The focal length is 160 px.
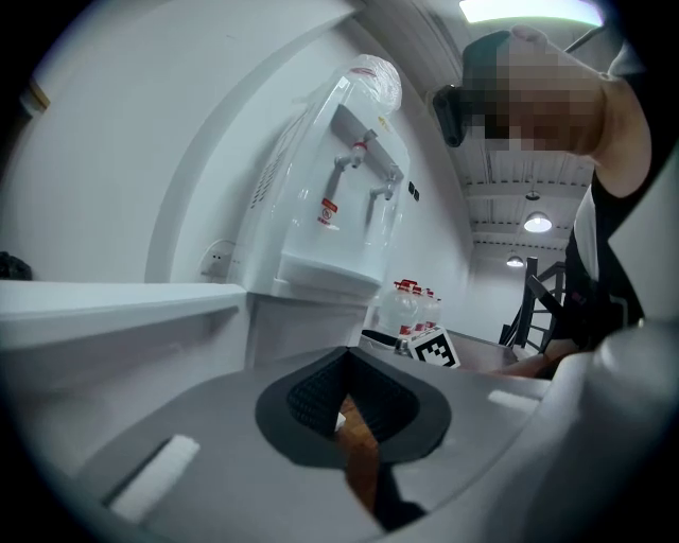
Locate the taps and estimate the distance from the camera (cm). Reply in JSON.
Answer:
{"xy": [354, 159], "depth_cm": 24.4}

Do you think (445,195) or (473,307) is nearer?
(445,195)

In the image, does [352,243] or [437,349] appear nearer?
[437,349]

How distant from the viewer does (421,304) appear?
113.8 centimetres

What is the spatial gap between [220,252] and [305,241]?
1.387ft

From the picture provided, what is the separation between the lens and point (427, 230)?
5.501 feet

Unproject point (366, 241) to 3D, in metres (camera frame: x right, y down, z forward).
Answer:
(0.053, -0.064, 0.359)

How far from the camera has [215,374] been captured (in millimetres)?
157

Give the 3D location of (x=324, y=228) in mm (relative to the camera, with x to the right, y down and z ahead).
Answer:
(-35, -73, 278)

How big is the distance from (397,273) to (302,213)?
1.205 meters

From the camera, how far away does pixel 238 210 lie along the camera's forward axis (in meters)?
0.482

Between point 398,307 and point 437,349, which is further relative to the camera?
point 398,307

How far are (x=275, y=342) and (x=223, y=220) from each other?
461 mm

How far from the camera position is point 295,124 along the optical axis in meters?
0.287

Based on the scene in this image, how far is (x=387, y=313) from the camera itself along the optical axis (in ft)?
3.518

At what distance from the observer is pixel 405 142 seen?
122.0 centimetres

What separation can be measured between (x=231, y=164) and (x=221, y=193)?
11.2cm

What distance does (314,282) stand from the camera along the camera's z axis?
0.741 ft
